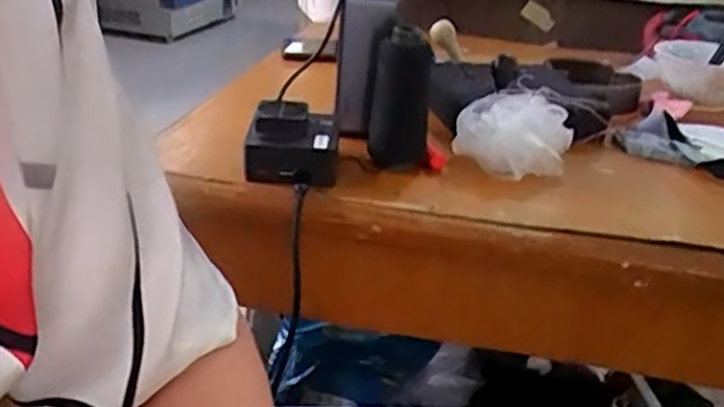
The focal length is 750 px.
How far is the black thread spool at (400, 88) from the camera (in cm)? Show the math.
Opposite edges: (405, 25), (392, 168)
Real size: about 12.0 cm
Size in pixels = sqrt((405 - 392)^2 + (168 - 25)^2) = 144 px
Depth = focal length * real size / size in pixels = 750 * 12.0 / 144 = 62.5 cm
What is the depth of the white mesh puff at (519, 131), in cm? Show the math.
Opposite edges: (453, 139), (573, 139)
Real size: about 10.4 cm
Size in pixels = 573 - 453 = 120 px
Depth = focal length * real size / size in pixels = 750 * 10.4 / 120 = 65.0 cm
